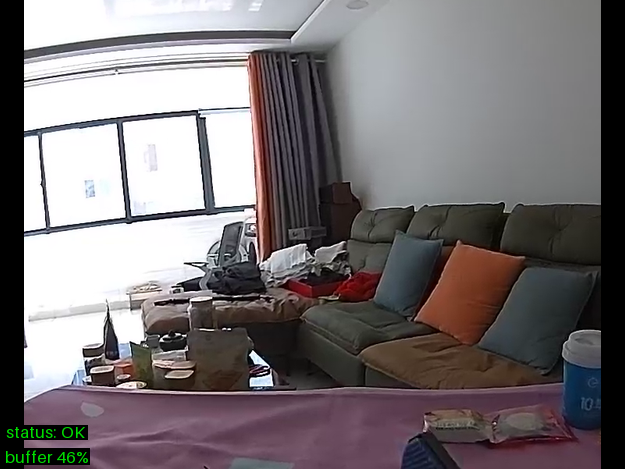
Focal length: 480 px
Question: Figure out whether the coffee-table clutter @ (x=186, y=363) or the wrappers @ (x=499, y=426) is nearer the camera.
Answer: The wrappers

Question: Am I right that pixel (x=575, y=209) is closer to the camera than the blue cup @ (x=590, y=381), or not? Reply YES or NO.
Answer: NO

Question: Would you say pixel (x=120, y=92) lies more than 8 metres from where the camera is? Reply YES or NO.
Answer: NO

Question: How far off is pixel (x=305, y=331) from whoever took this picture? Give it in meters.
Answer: 2.29 metres

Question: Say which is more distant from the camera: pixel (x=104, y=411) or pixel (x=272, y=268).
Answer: Pixel (x=272, y=268)

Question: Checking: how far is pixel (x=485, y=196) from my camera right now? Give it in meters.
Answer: 2.21 metres

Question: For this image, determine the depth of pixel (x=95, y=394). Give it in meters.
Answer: 0.45 metres

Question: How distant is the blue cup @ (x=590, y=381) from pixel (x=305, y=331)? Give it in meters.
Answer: 2.00 metres

